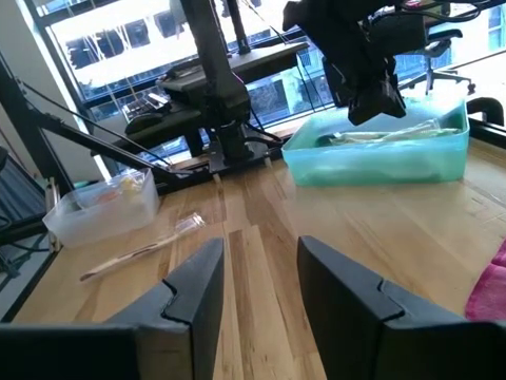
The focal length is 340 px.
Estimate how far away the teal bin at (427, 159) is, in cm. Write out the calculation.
True size ~ 26.1 cm
Edge pixels: (284, 144), (468, 138)
Size in the image = sqrt((468 - 284)**2 + (144 - 138)**2) = 184 px
Depth = focal length * true size / size in the image = 340 * 26.1 / 184 = 48.2 cm
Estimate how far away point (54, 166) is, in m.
0.665
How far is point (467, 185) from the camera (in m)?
0.430
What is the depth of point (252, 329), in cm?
32.9
